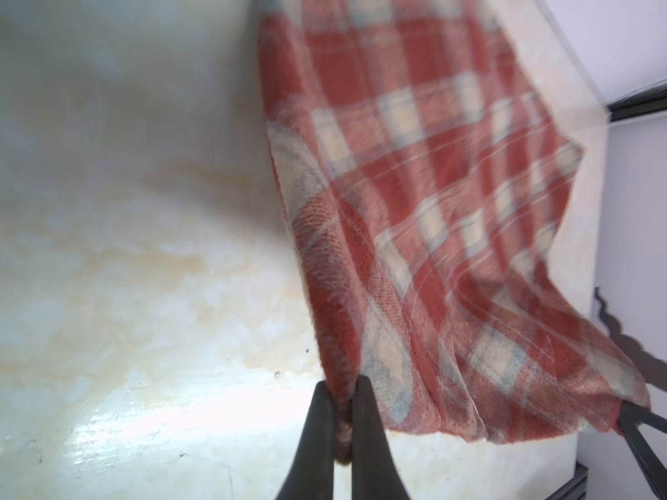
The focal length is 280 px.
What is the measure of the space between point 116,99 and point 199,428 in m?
0.18

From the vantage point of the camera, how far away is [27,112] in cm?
12.8

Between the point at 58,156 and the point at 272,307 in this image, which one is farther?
the point at 272,307

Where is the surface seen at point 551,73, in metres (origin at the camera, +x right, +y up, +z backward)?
(0.341, 0.258, -0.419)

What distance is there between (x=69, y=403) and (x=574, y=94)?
2.383 ft

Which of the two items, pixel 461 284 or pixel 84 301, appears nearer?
pixel 84 301

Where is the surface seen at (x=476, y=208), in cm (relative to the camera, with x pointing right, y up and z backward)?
(16.2, 4.4, -31.1)

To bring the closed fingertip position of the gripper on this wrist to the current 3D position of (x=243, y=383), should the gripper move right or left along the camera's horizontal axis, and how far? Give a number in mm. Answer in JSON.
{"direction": "left", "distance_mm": 61}

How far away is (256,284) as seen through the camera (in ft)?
0.62

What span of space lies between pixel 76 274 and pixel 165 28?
0.433ft

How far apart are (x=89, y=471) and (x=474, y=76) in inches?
16.69

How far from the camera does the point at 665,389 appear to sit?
520 mm

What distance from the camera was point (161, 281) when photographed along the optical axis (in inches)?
6.34

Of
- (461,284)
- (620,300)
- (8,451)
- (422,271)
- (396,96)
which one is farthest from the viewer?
(620,300)

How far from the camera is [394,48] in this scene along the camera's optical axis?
0.23m

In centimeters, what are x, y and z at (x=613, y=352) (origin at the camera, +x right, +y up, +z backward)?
(27.4, -9.4, -27.0)

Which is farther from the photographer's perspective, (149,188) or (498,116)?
(498,116)

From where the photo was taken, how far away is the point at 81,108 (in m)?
0.14

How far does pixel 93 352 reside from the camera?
14.7 cm

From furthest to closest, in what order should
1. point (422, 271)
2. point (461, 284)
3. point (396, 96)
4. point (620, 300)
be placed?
point (620, 300), point (461, 284), point (422, 271), point (396, 96)

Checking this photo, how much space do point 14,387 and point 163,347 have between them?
0.06 meters

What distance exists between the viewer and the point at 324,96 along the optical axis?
7.93 inches

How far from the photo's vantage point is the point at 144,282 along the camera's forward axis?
0.16m

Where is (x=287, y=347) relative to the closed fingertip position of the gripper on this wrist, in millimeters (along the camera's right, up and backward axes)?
(-34, -19, -110)

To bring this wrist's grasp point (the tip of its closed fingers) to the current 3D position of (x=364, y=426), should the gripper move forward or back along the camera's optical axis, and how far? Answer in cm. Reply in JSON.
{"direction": "back", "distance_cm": 2.4}

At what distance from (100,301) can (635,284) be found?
2.804 ft

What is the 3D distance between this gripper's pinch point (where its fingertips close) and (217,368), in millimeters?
115
